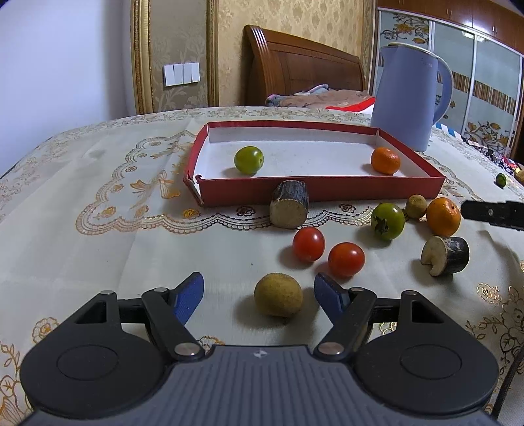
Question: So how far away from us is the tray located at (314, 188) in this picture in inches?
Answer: 9.4 in.

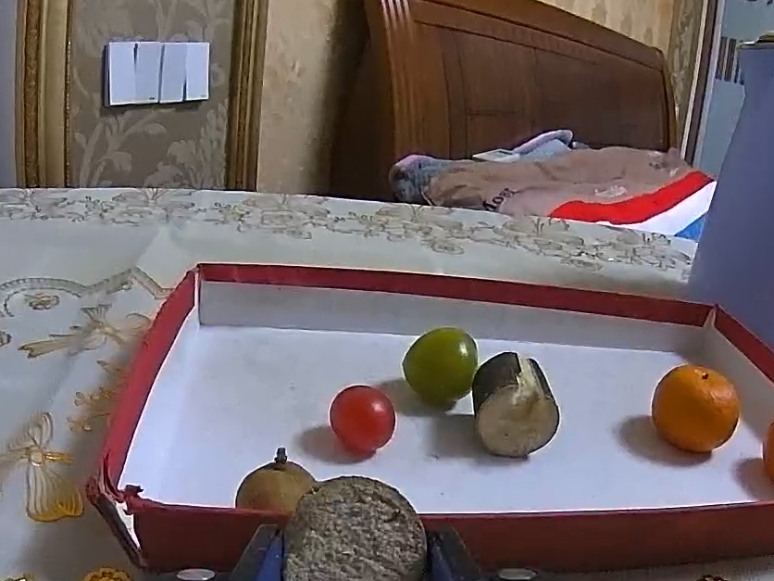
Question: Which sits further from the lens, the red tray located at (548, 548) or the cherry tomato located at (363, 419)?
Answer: The cherry tomato.

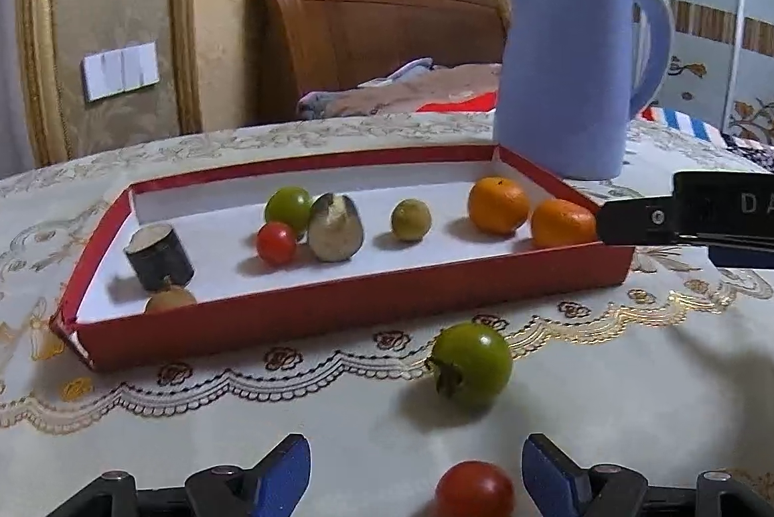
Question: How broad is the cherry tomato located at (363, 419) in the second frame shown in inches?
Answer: 1.0 in.

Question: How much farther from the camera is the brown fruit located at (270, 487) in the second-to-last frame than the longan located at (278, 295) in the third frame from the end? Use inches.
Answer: 3.1 in.

